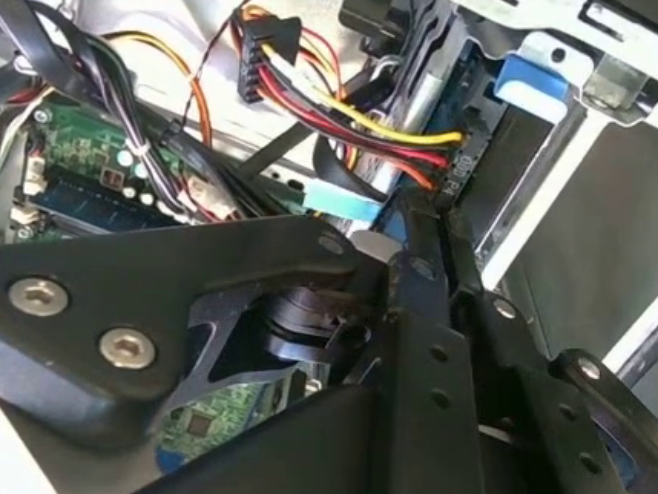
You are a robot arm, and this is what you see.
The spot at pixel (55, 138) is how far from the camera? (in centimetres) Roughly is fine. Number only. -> 31
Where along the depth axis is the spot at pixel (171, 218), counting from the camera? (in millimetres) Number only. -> 320
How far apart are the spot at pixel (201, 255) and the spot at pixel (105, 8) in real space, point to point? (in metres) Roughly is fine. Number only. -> 0.24
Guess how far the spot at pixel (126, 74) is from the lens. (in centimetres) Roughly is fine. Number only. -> 24
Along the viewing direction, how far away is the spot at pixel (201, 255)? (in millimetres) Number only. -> 95
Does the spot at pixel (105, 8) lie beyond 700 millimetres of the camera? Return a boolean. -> False
